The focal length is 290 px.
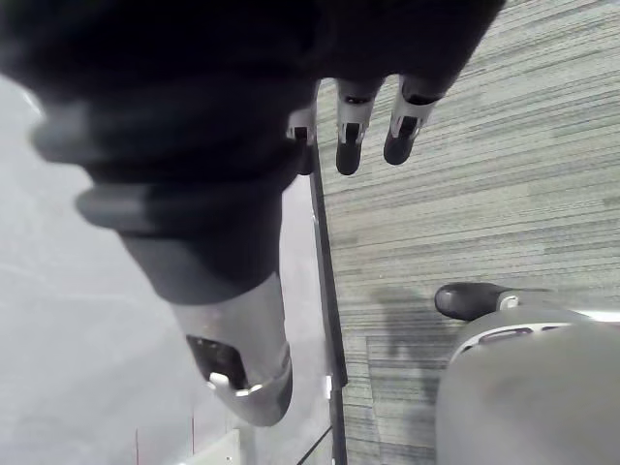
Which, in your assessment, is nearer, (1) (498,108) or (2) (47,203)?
(2) (47,203)

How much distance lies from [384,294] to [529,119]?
429 millimetres

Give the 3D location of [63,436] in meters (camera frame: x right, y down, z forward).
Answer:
(-0.160, 0.129, 0.191)

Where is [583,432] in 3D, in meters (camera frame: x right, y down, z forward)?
(0.125, 0.085, 0.126)

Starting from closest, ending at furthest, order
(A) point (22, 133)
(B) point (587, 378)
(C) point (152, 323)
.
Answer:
(B) point (587, 378) < (A) point (22, 133) < (C) point (152, 323)

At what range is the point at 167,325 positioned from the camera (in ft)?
0.91

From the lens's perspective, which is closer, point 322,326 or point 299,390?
point 299,390

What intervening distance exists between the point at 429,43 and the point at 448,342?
0.60m

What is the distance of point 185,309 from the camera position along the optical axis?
6.1cm

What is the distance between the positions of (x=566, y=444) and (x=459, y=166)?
55.9 centimetres

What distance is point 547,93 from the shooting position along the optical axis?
21.11 inches

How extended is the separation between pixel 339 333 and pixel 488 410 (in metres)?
0.48

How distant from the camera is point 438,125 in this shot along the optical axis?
616mm

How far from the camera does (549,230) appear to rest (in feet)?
1.67

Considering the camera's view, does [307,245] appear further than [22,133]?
Yes

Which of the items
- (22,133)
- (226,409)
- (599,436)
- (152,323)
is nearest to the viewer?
(599,436)

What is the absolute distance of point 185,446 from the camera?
0.905ft

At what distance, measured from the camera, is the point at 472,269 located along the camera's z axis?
553 millimetres

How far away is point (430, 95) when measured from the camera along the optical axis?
0.11m

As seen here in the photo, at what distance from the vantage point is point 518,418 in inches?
6.01

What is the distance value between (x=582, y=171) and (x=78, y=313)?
2.381 feet

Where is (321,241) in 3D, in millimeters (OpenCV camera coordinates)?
(42, -3, 671)

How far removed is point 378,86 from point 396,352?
1.892ft
